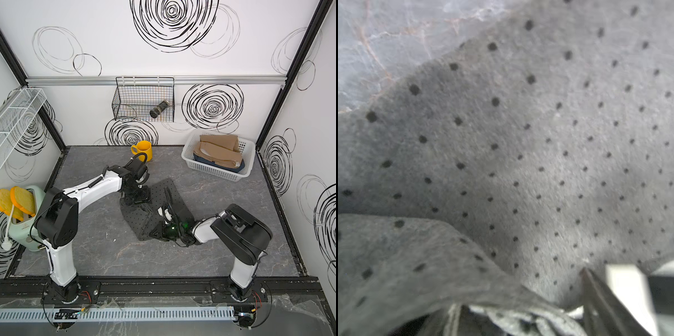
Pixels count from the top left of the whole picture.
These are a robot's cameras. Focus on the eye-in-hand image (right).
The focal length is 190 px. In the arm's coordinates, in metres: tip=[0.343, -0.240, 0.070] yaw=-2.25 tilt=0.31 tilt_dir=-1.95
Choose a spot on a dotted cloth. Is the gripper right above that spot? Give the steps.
Dotted cloth: pixel (544, 145)
Going straight down, the gripper lands at: (498, 209)
Gap right in the image ≈ 0.037 m
Gap up in the image ≈ 0.045 m
Image right, in the arm's axes = (cos(yaw), sin(yaw)) = (cos(-2.25), sin(-2.25)) = (-0.628, -0.778)
Image up, in the arm's axes = (-sin(yaw), cos(yaw)) = (0.778, -0.628)
Move = gap right × image right + gap up × image up = 0.037 × (-0.628, -0.778) + 0.045 × (0.778, -0.628) = (0.012, -0.057) m
Goal = tip + move = (0.343, -0.240) + (0.012, -0.057) = (0.355, -0.297) m
Distance to move = √(0.012² + (-0.057)²) = 0.058 m
Lined up (within 0.02 m)? 0.058 ≥ 0.02, so no
